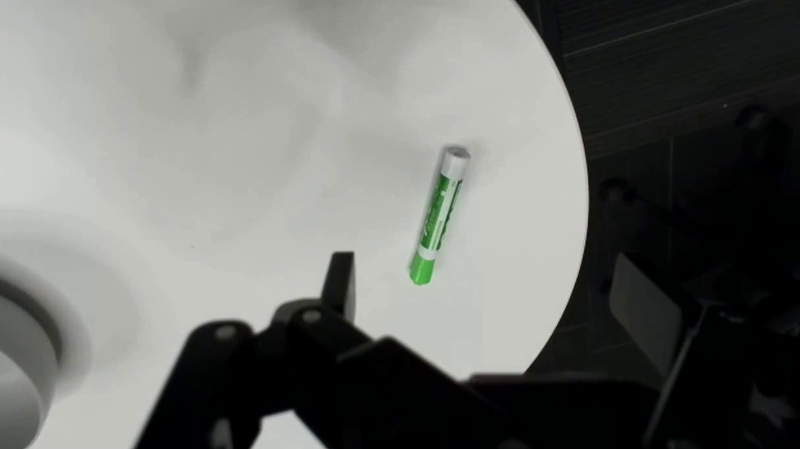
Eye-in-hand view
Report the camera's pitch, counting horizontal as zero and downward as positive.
58°
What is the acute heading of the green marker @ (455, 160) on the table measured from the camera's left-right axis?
75°
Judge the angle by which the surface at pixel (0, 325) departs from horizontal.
84°
